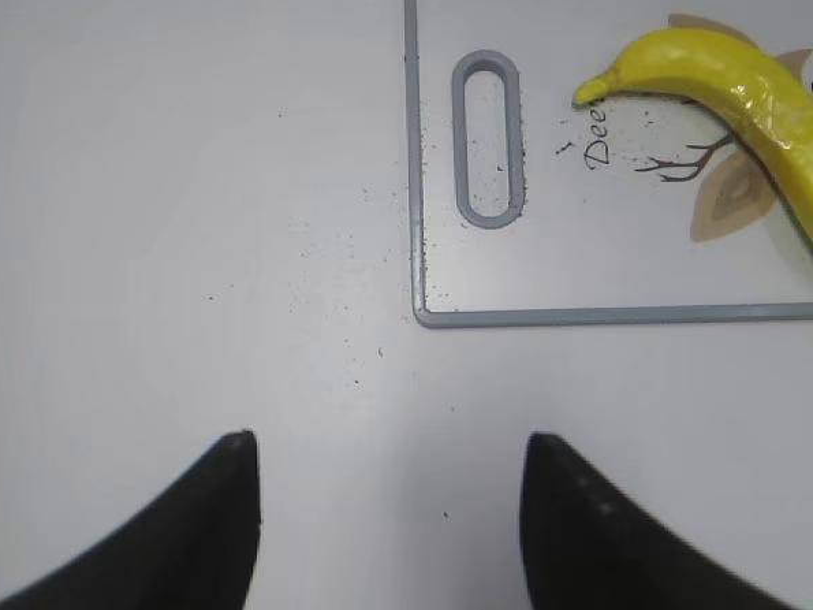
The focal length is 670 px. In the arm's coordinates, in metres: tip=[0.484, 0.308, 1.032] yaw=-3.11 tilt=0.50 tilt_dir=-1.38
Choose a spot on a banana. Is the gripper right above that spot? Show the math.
Banana: pixel (713, 69)
Where the gripper would land: (421, 426)
Error right in the image ≈ 0.156 m
Error up in the image ≈ 0.194 m
Image right, in the arm's axes = (cos(yaw), sin(yaw)) = (cos(-3.11), sin(-3.11)) = (-1.000, -0.032)
Image up, in the arm's axes = (-sin(yaw), cos(yaw)) = (0.032, -1.000)
Move = error right * image right + error up * image up = 0.156 * (-1.000, -0.032) + 0.194 * (0.032, -1.000) = (-0.150, -0.199) m
Goal = tip + move = (0.484, 0.308) + (-0.150, -0.199) = (0.334, 0.109) m
Distance to move = sqrt((-0.150)^2 + (-0.199)^2) = 0.249 m
Lined up (within 0.02 m)? 0.249 >= 0.02, so no
